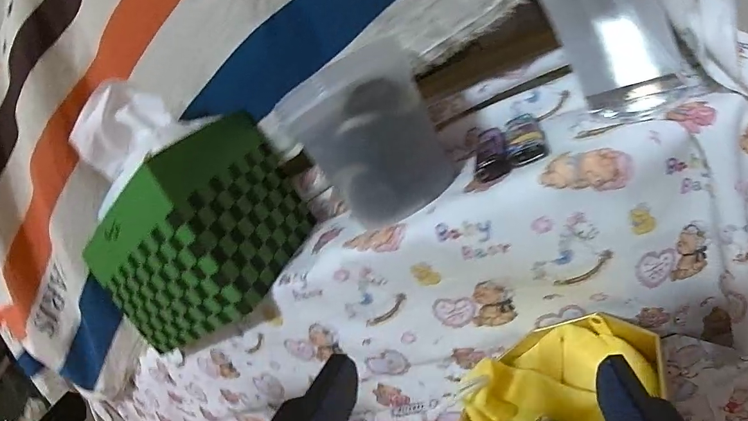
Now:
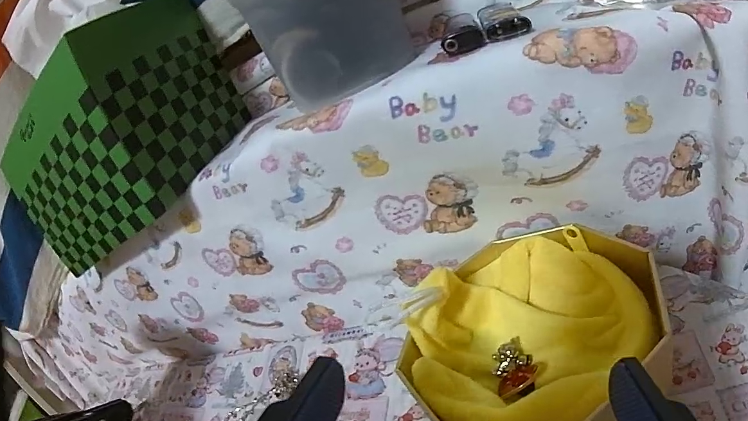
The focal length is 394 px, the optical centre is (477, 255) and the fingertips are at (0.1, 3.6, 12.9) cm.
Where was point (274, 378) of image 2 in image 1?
out of view
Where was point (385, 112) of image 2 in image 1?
[434, 237]
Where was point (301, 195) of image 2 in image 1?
[369, 300]
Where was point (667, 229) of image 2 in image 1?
[681, 306]
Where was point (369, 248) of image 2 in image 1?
[430, 340]
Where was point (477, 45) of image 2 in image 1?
[504, 172]
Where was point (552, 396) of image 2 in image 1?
out of view
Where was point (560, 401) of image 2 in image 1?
out of view
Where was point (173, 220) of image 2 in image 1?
[256, 315]
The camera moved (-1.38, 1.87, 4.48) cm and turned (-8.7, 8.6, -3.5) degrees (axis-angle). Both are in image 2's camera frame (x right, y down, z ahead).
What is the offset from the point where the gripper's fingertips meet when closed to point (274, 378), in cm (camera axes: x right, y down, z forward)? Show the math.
In image 1: out of view, so can't triangulate
Depth ≈ 25.2 cm
Right of the camera ≈ -15.0 cm
Down from the camera ≈ 9.0 cm
From the fingertips = (right, down, depth) - fingertips = (-15.0, 9.0, 25.2) - (0.1, 3.6, 12.9) = (-15.1, 5.4, 12.3) cm
Between the fingers? no
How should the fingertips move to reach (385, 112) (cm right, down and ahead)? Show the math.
In image 1: (434, 237)
Lens distortion: too large to triangulate
Depth ≈ 16.8 cm
Right of the camera ≈ -4.2 cm
Down from the camera ≈ -6.5 cm
From the fingertips = (right, down, depth) - fingertips = (-4.2, -6.5, 16.8) - (0.1, 3.6, 12.9) = (-4.3, -10.1, 3.9) cm
Between the fingers? no
